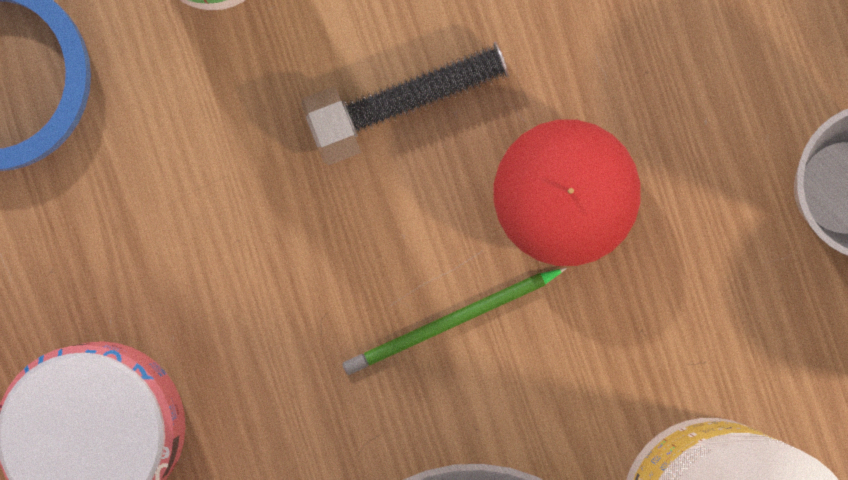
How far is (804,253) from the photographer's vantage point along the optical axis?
63.90 inches

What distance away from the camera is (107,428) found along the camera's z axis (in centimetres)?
151.3

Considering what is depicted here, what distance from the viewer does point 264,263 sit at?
162.2 cm

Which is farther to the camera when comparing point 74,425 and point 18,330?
point 18,330

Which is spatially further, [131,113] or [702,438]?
[131,113]

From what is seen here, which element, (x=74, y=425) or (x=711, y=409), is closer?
(x=74, y=425)

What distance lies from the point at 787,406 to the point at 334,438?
22.9 cm

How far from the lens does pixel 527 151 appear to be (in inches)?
61.70

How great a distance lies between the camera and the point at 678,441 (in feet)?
5.002

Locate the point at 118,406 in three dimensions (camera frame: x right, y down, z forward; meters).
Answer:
(-0.144, 0.078, 1.513)

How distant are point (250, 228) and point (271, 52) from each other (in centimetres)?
8.9

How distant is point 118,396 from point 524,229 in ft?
0.704

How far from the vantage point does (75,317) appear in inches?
63.84

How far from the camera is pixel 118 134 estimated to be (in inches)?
63.88

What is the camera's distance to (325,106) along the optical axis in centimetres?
159.2

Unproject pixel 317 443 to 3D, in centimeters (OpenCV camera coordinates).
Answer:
(-5.4, 10.2, 162.1)

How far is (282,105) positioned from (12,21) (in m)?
0.142
